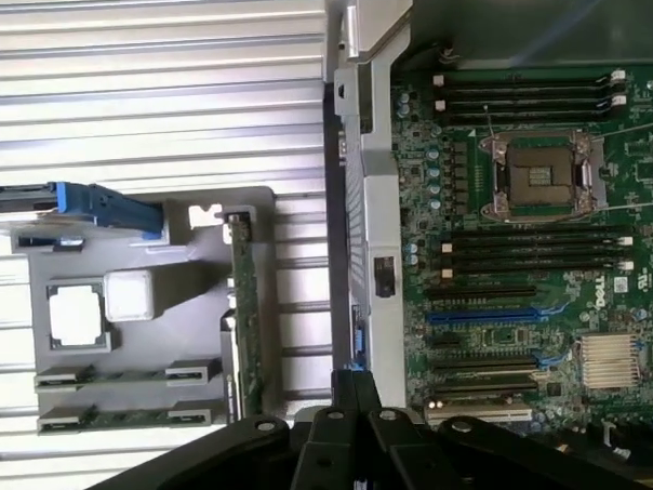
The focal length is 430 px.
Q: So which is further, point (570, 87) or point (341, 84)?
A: Point (570, 87).
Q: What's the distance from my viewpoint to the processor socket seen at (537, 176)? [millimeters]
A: Approx. 361 mm.
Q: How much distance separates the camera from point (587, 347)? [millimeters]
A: Approx. 356 mm.
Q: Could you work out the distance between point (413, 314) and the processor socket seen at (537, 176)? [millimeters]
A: Approx. 156 mm.
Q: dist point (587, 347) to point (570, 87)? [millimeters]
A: Approx. 220 mm.
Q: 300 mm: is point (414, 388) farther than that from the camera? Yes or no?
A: Yes.
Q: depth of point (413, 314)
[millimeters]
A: Approx. 361 mm.
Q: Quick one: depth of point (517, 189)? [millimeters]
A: Approx. 360 mm.
